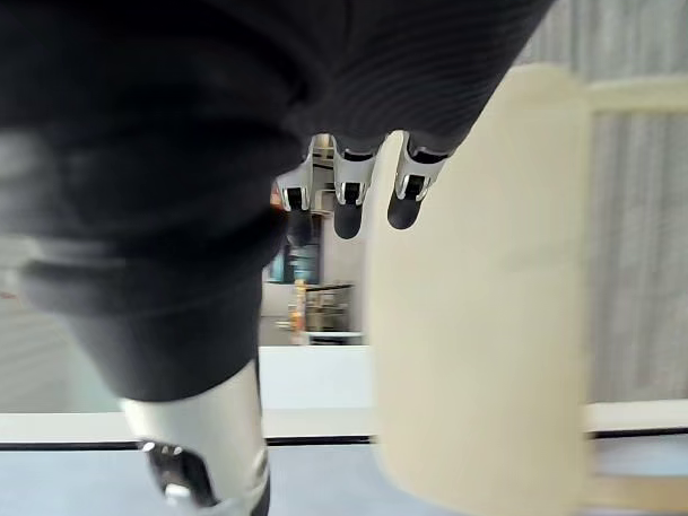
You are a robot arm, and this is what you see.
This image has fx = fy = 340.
- Q: distance between the surface at x=164, y=471 and the surface at x=337, y=111? Give it in inches. Tell me briefly.
- The distance separating the surface at x=164, y=471 and the surface at x=337, y=111 is roughly 3.4 inches.
- Along the viewing direction, how far away is the surface at x=164, y=471? Give it in inches. Tell me briefly.
- The camera is separated from the surface at x=164, y=471 by 2.9 inches.
- What's the depth to the surface at x=645, y=314? Give it in inches. Tell me briefly.
- The camera is separated from the surface at x=645, y=314 by 30.8 inches.
- In terms of distance from the camera, does the surface at x=337, y=111 exceed the surface at x=158, y=491? Return a boolean.
- false
